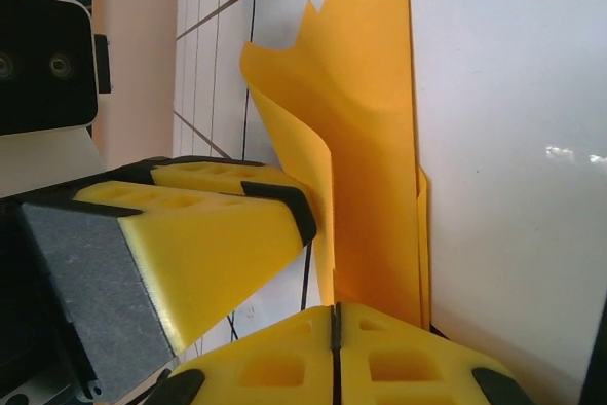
**Question:** Is the gap between the fingertips and the folded layers at (375, 131) smaller than 9 cm? Yes or no?
**Answer:** Yes

